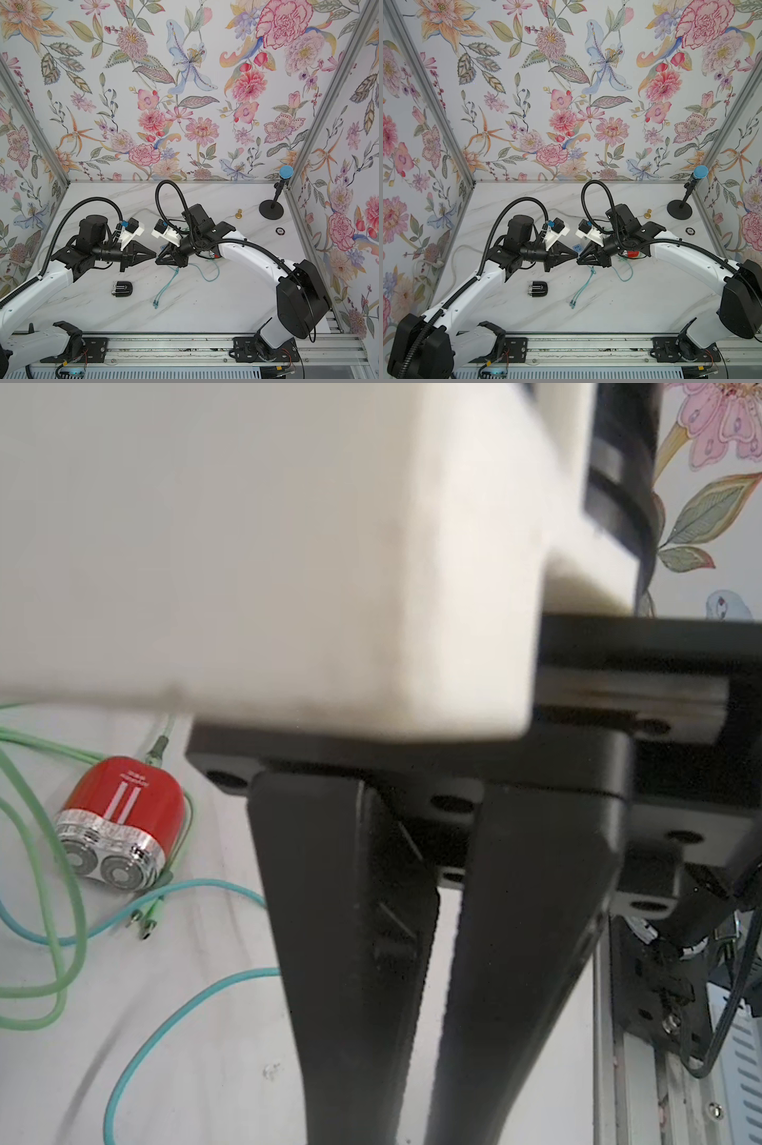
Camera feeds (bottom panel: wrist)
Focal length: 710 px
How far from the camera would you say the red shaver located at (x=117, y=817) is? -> Seen from the camera, the red shaver located at (x=117, y=817) lies at a depth of 357 mm.
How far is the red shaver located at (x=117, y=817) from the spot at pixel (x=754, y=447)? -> The spot at pixel (x=754, y=447) lies at a distance from the red shaver located at (x=117, y=817) of about 594 mm.
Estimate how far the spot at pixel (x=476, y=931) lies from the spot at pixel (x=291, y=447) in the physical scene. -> The vector from the spot at pixel (x=291, y=447) to the spot at pixel (x=476, y=931) has a length of 69 mm.
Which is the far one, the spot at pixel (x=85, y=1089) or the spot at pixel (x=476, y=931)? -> In this photo, of the spot at pixel (x=85, y=1089) and the spot at pixel (x=476, y=931), the more distant one is the spot at pixel (x=85, y=1089).
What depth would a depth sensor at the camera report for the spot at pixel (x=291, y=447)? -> From the lens, the spot at pixel (x=291, y=447) is about 38 mm away.
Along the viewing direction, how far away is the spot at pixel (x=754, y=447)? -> From the viewpoint of this photo, the spot at pixel (x=754, y=447) is 629 mm away.
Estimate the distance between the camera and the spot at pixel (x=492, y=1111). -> From where the picture was taken, the spot at pixel (x=492, y=1111) is about 92 mm away.
